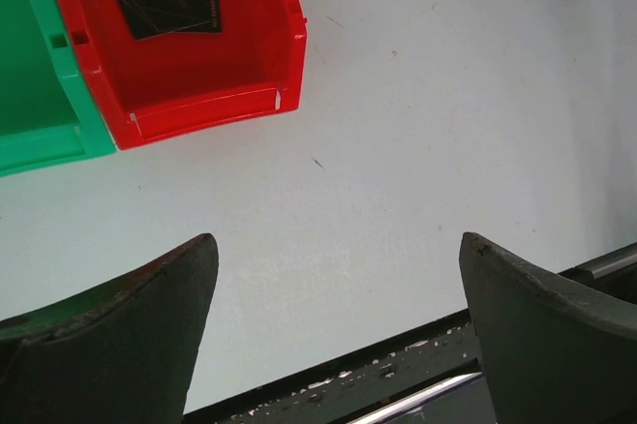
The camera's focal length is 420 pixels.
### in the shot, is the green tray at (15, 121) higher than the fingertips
Yes.

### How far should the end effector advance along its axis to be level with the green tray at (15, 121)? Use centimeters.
About 11.9 centimeters.

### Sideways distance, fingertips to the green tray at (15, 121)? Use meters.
Left 0.203 meters.

